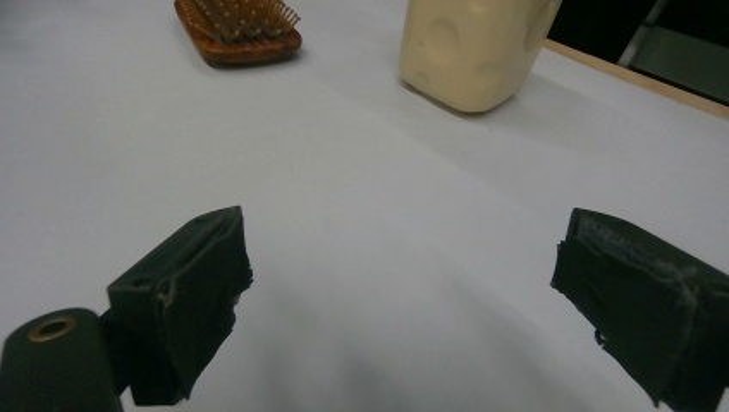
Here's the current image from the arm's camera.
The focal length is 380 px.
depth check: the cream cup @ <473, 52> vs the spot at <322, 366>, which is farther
The cream cup @ <473, 52> is deeper.
